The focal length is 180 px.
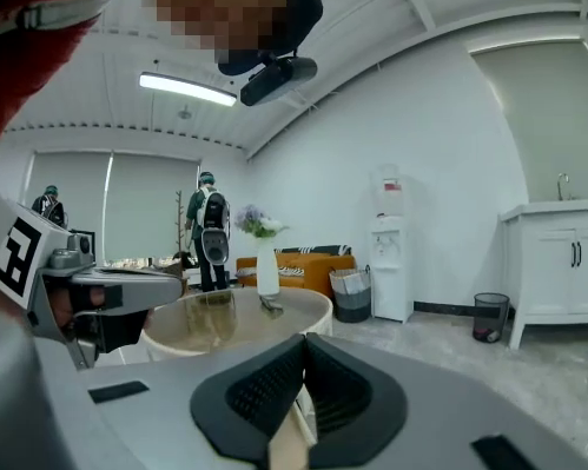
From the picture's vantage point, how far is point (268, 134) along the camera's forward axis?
126.77 inches

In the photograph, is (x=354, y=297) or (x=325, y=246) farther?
(x=325, y=246)

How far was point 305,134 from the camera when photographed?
8.434 ft

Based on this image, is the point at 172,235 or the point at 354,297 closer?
the point at 354,297

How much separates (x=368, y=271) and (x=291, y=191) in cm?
185.4

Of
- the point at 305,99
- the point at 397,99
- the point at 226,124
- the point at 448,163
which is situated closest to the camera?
the point at 448,163

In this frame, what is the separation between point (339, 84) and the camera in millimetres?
1863

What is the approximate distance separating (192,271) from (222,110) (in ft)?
9.658

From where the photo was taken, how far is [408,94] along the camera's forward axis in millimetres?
1354

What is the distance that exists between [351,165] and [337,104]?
1000mm

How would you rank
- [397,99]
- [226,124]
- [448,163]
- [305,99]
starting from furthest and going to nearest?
[226,124]
[305,99]
[397,99]
[448,163]

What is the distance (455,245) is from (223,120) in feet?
12.607

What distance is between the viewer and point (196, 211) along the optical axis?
2164mm

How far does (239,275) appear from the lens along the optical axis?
258.6 cm

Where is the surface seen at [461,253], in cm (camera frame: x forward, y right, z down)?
(105.2, 131.1, 13.1)

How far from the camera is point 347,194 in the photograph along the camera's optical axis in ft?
6.466

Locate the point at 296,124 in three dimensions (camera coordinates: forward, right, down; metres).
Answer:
(2.763, 0.022, -1.885)

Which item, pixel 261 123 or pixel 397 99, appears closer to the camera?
pixel 397 99

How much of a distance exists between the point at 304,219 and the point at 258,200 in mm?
1496

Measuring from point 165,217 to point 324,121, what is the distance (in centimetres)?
331.6

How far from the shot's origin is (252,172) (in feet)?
12.714

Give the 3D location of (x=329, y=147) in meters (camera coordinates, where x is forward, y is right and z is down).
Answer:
(2.197, 0.455, -1.160)

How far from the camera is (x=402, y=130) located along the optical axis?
1.442 meters
